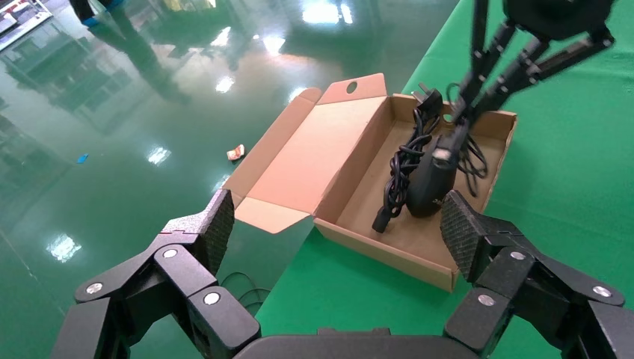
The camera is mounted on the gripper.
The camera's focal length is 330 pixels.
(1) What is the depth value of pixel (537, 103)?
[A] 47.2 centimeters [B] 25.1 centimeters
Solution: A
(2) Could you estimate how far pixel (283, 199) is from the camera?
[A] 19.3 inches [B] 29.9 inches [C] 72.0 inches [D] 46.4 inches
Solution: A
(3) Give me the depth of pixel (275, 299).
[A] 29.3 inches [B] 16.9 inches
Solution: B
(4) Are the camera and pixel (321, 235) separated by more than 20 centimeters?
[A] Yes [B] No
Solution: A
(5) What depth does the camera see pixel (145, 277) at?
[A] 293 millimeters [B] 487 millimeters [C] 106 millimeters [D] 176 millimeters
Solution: C
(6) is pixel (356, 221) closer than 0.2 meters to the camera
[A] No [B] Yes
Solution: A
